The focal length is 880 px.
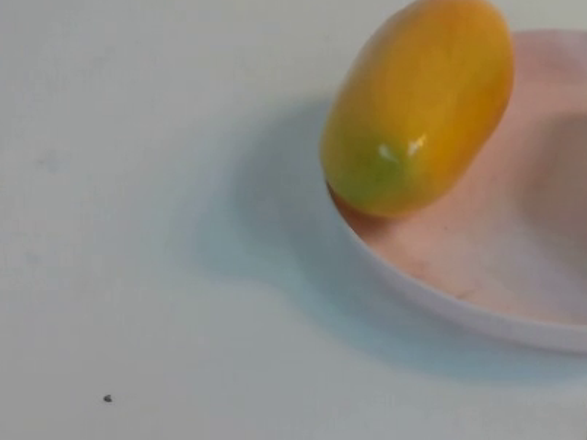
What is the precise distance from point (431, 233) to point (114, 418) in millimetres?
128

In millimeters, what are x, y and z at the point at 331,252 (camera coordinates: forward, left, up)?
(320, -14, -12)

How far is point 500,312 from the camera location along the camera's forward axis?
0.285m

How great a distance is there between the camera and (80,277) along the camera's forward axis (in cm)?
32.7

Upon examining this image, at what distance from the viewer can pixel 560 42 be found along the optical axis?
384 mm

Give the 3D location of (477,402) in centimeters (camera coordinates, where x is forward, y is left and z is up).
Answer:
(26.0, -5.5, -5.5)

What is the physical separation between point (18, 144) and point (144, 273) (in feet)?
0.376

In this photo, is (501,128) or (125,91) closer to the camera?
(501,128)

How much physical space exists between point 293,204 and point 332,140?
55mm

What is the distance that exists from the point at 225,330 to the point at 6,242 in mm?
106

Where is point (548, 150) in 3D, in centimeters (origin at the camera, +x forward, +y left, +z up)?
(34.8, -10.1, 2.7)

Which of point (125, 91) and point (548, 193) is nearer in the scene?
point (548, 193)

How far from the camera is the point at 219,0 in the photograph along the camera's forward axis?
1.603 ft

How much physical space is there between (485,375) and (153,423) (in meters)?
0.103

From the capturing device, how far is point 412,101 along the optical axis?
0.957ft

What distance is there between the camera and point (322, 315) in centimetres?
29.6

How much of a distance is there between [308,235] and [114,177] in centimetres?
9.5

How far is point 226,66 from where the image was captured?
1.423ft

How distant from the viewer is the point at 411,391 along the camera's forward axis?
0.874ft

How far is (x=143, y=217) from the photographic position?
1.147 feet

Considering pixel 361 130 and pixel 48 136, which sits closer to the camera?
pixel 361 130

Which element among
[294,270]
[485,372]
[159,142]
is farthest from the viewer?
[159,142]

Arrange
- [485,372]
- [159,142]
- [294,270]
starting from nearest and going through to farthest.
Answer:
[485,372] < [294,270] < [159,142]
